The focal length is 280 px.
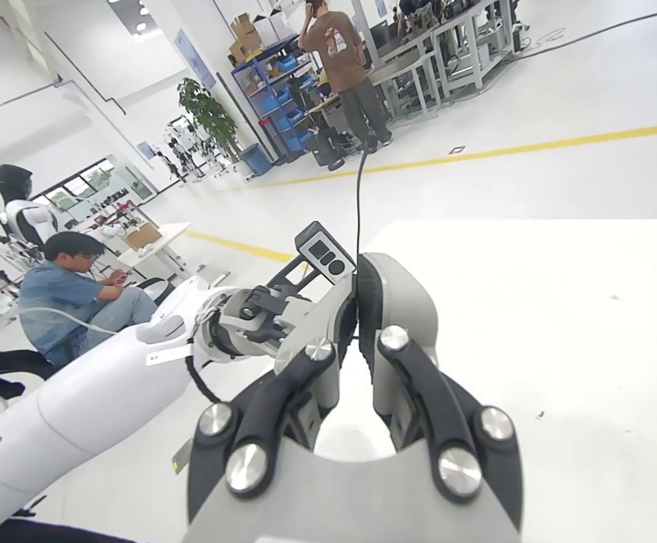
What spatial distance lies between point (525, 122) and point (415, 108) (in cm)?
194.2

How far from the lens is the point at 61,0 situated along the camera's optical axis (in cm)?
500.4

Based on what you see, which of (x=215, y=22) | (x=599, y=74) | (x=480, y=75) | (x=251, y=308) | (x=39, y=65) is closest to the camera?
(x=251, y=308)

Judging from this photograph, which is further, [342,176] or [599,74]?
[342,176]

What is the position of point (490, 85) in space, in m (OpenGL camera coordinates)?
(2.033, 2.316, -3.291)

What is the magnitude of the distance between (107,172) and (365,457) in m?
6.954

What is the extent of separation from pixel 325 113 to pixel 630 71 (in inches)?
123.32

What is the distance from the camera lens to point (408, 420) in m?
0.076

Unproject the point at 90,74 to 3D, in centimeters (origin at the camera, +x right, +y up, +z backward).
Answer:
(-417.4, 349.4, -541.3)

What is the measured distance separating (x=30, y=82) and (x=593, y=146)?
7.625 meters

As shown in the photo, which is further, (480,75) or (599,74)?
(480,75)

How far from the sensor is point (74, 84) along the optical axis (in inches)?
208.92

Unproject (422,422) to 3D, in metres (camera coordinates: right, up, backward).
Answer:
(0.024, -0.038, -0.068)

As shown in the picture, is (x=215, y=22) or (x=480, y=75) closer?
(x=480, y=75)

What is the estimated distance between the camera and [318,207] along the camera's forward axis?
3096 mm

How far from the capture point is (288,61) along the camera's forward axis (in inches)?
179.26

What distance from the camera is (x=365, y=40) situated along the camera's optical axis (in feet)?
12.797

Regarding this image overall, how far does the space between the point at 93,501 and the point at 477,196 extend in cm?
284.6

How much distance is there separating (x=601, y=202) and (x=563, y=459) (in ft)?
5.371

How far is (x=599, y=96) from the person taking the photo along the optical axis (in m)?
1.963

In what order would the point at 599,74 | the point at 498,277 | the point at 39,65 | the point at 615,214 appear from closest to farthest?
1. the point at 498,277
2. the point at 615,214
3. the point at 599,74
4. the point at 39,65

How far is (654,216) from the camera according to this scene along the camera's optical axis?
3.628 ft

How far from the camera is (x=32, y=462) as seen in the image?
0.271 meters
